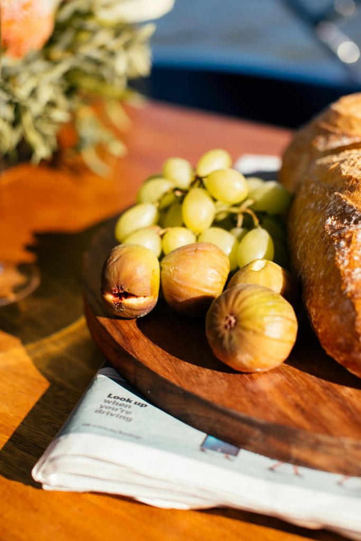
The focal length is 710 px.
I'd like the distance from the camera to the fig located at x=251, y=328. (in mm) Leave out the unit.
358
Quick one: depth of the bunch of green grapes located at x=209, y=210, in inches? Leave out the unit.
17
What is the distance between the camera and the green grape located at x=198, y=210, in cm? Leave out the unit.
44
